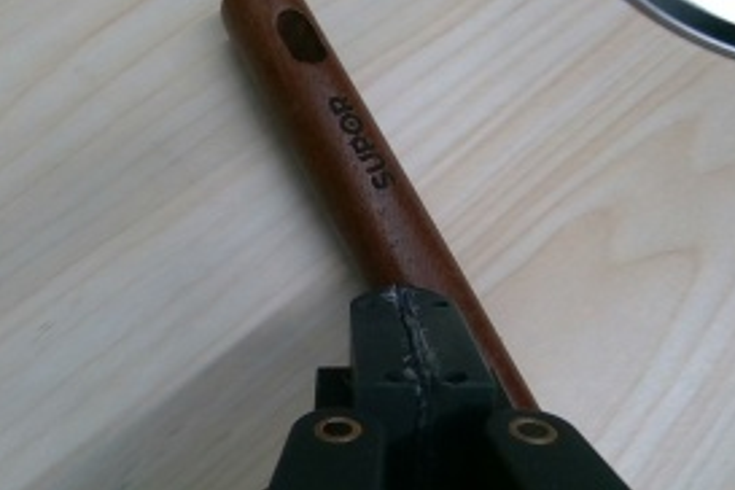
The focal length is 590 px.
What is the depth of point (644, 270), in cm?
13.6
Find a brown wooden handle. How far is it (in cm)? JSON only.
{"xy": [383, 224], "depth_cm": 9.8}
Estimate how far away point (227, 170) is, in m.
0.128
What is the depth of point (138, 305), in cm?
11.7
